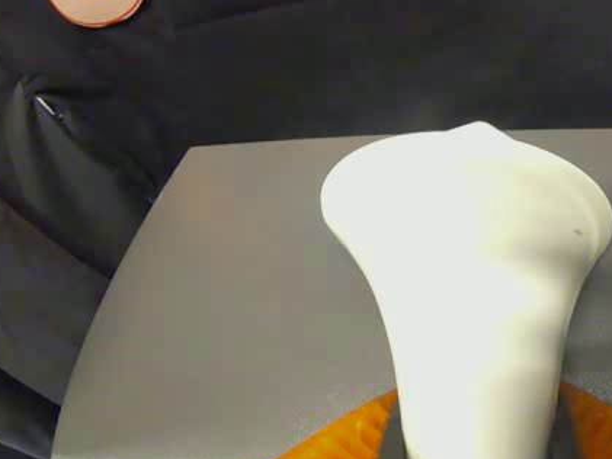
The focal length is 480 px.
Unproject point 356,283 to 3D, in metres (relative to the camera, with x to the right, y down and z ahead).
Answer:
(0.022, 0.028, 0.214)

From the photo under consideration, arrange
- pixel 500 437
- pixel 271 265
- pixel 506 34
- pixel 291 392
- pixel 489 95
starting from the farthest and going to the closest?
pixel 489 95 > pixel 506 34 > pixel 271 265 > pixel 291 392 > pixel 500 437

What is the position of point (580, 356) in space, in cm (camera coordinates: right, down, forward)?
(9.9, 5.8, 15.2)

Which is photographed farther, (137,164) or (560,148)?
(137,164)

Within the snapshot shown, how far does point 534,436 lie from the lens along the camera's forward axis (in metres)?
0.105

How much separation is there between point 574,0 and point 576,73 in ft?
0.472

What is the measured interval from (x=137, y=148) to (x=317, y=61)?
54.1cm

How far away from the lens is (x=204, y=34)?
728 millimetres

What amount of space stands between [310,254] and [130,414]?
13.8 centimetres

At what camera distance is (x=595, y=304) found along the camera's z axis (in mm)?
161

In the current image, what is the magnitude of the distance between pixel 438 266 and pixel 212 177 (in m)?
0.186

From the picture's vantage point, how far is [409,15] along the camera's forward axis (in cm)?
60.6

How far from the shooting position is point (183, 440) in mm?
200

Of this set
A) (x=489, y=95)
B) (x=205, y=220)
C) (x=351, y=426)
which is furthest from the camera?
(x=489, y=95)

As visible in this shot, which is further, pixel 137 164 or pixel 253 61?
pixel 137 164

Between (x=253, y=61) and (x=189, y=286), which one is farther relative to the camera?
(x=253, y=61)

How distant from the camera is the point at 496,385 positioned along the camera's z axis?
11.7 cm

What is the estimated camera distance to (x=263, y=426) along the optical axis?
0.191m

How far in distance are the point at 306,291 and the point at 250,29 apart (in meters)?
0.619

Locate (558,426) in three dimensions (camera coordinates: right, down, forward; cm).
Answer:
(6.2, 6.3, 10.4)

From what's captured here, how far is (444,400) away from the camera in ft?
0.392

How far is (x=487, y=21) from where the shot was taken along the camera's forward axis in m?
0.580
